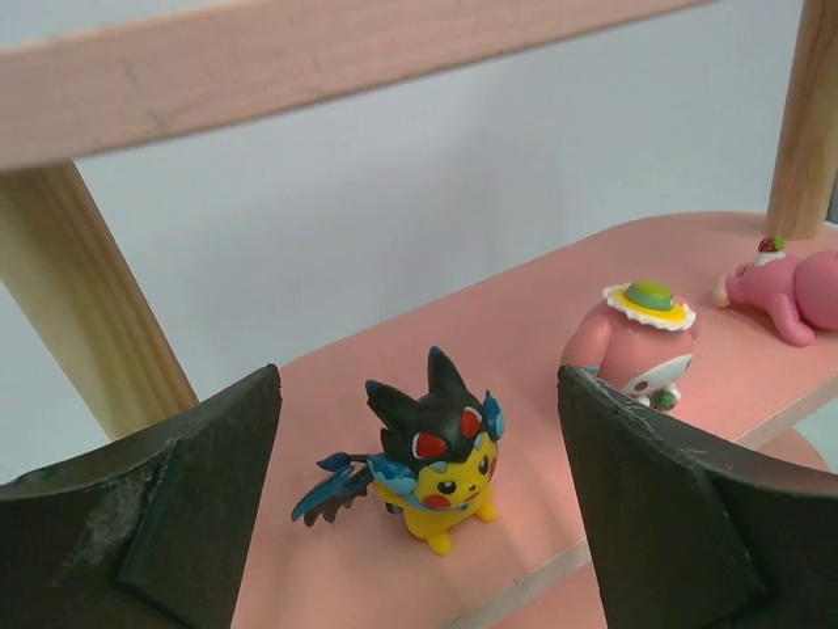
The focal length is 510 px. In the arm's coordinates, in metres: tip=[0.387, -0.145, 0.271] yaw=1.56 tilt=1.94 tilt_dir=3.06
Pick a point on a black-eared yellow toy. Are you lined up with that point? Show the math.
Black-eared yellow toy: at (432, 459)
Where the gripper would land, going straight down: (424, 408)
Error right in the picture: about 0.001 m
Error up in the picture: about -0.013 m
Picture right, in the arm's axes = (cos(yaw), sin(yaw)) = (cos(1.56), sin(1.56)) = (0.011, 1.000)
Picture up, in the arm's axes = (-sin(yaw), cos(yaw)) = (-1.000, 0.011)
Move = error right * picture right + error up * picture up = 0.001 * (0.011, 1.000) + (-0.013) * (-1.000, 0.011) = (0.013, 0.001) m
Goal = tip + move = (0.387, -0.145) + (0.013, 0.001) = (0.400, -0.144) m
Length of the move = sqrt(0.013^2 + 0.001^2) = 0.013 m
Lined up (within 0.02 m)? 0.013 < 0.02, so yes
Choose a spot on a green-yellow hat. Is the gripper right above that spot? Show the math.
Green-yellow hat: at (650, 298)
Where the gripper would land, going straight down: (424, 408)
Error right in the picture: about 0.083 m
Error up in the picture: about 0.039 m
Picture right, in the arm's axes = (cos(yaw), sin(yaw)) = (cos(1.56), sin(1.56)) = (0.011, 1.000)
Picture up, in the arm's axes = (-sin(yaw), cos(yaw)) = (-1.000, 0.011)
Move = error right * picture right + error up * picture up = 0.083 * (0.011, 1.000) + 0.039 * (-1.000, 0.011) = (-0.038, 0.083) m
Goal = tip + move = (0.387, -0.145) + (-0.038, 0.083) = (0.349, -0.062) m
Length of the move = sqrt((-0.038)^2 + 0.083^2) = 0.091 m
Lined up (within 0.02 m)? 0.091 >= 0.02, so no
